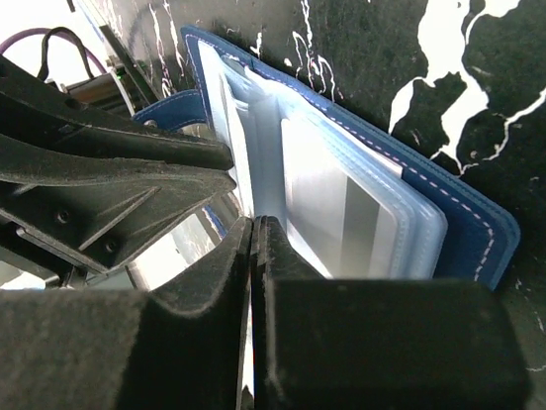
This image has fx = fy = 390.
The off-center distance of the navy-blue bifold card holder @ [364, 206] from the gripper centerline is 3.2 cm to the right.
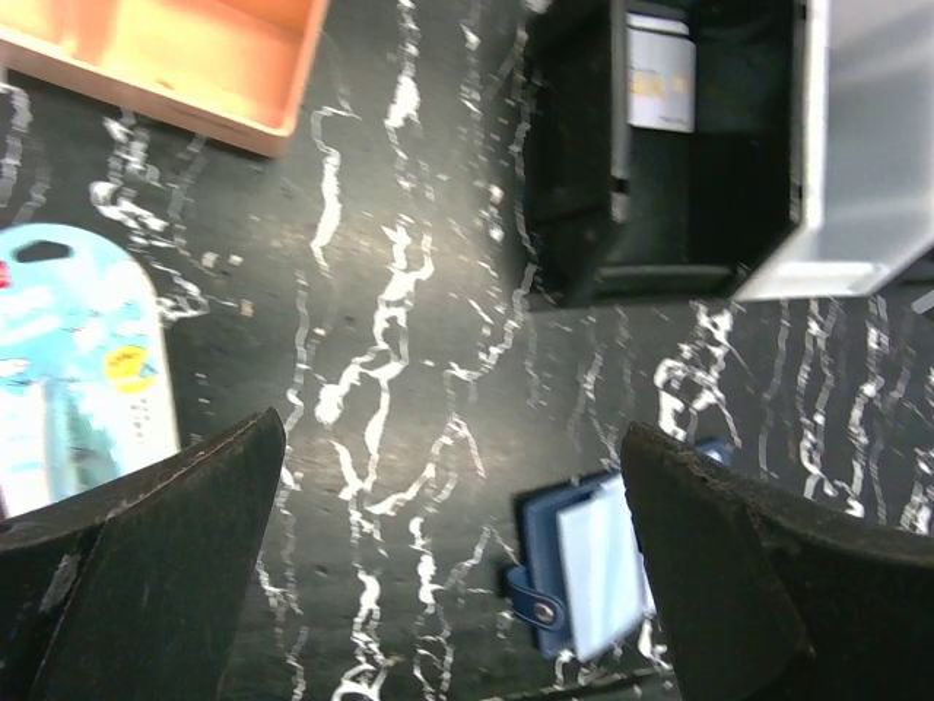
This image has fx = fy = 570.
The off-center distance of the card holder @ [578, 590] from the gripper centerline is 7.4 cm to the right.
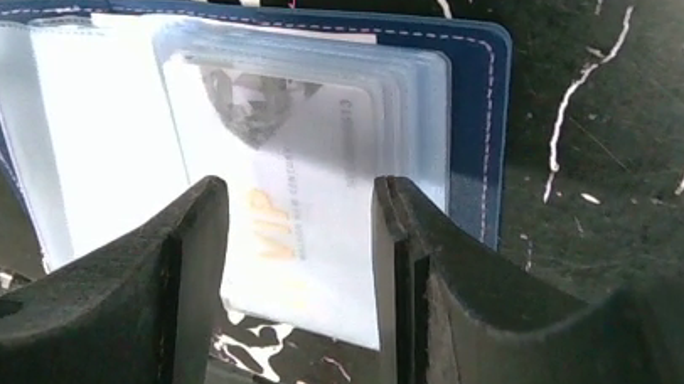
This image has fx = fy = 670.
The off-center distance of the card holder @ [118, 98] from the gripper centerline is 5.0 cm to the left.
